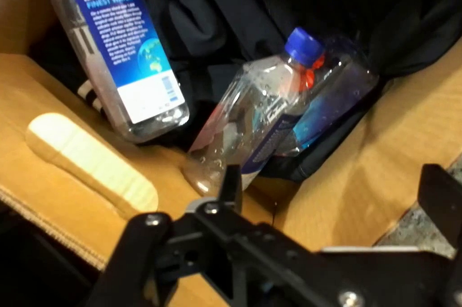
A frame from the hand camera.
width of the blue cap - 0.031 m
